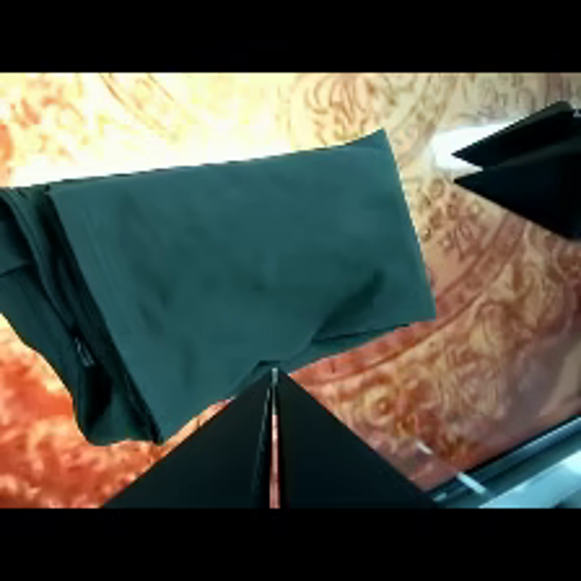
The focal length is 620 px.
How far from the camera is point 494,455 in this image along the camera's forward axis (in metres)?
0.661

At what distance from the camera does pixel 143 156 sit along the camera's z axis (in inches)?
18.63

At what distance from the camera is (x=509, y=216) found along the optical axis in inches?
26.11

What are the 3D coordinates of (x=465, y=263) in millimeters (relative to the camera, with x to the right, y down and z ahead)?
(198, -38, 633)

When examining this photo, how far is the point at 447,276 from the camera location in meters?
0.622

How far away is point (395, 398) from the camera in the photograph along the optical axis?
593 mm

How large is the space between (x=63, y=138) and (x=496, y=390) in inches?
19.34

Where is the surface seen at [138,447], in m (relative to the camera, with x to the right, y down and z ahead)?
(-0.098, 0.109, 0.463)

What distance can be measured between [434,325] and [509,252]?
13.1cm

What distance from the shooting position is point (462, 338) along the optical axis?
0.635 meters

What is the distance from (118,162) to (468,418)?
427 mm

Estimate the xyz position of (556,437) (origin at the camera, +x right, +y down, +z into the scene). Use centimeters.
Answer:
(32.5, 15.6, 70.9)

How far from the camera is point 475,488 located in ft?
2.102

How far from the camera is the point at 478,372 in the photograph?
647 millimetres

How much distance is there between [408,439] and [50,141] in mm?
413

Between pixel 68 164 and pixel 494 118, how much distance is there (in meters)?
0.448

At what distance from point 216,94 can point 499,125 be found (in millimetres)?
327

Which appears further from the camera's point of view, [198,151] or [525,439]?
[525,439]

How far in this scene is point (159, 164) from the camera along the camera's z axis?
1.573 feet

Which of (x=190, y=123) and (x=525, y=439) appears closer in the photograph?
(x=190, y=123)

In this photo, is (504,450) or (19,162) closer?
(19,162)
